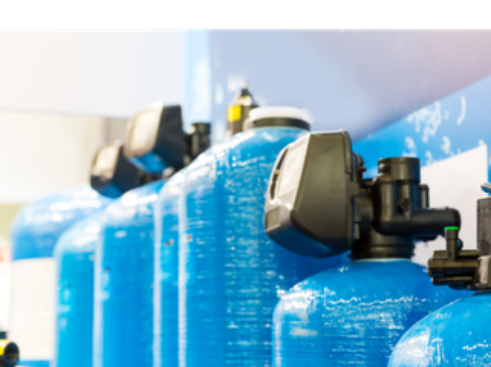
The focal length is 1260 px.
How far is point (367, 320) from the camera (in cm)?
235.8
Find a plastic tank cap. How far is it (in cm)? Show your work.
Location: (279, 113)
Edges: (250, 112), (309, 116)
Span in the image = sqrt((309 - 250)**2 + (116 - 112)**2) = 59 px
True span ~ 13.5 cm
Depth = focal length * true span / span in the image = 1260 * 13.5 / 59 = 288.3 cm
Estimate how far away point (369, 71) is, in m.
3.28
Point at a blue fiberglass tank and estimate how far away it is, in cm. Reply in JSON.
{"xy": [127, 314], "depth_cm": 327.5}
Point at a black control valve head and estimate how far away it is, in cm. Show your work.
Location: (347, 202)
Edges: (269, 185), (458, 224)
Span in the image = sqrt((458 - 269)**2 + (224 - 185)**2) = 193 px
True span ~ 37.0 cm
Depth = focal length * true span / span in the image = 1260 * 37.0 / 193 = 241.6 cm
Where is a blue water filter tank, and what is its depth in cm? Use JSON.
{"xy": [231, 312], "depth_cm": 267.6}
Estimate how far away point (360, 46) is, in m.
3.31
